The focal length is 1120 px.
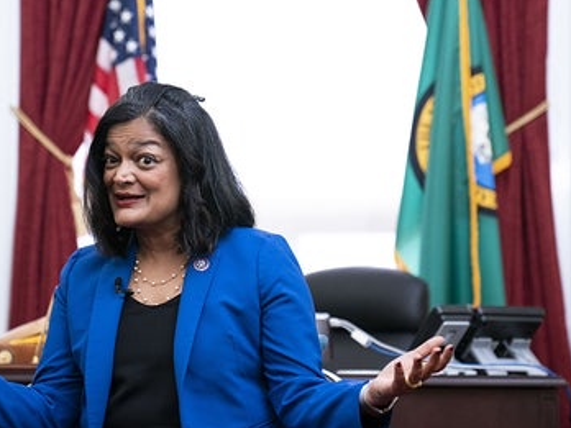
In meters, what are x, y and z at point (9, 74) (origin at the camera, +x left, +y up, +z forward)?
(1.18, 0.59, 4.79)

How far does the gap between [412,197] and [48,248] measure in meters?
1.54

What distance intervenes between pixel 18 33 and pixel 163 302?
2.99m

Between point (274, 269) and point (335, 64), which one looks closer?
point (274, 269)

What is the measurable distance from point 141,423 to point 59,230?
2783 millimetres

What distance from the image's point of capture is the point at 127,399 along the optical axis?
6.84ft

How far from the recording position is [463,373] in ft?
9.95

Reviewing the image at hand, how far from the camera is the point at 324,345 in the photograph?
3.06m

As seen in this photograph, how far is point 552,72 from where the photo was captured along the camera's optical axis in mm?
4606

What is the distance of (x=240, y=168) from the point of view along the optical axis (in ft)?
16.0

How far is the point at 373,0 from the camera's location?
489cm

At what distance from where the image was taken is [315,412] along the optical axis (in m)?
2.01

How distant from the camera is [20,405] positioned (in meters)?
2.09

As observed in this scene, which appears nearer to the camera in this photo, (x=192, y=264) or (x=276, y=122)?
(x=192, y=264)

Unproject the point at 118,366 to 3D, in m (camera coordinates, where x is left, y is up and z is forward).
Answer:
(0.31, -0.29, 2.10)

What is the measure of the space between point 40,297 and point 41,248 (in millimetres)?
209

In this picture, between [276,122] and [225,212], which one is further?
[276,122]

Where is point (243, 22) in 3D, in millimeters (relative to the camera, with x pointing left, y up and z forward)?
(183, 840, 4913)

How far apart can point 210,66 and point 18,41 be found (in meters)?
0.83

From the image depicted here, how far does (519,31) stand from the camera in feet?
15.2

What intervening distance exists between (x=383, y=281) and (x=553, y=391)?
108cm
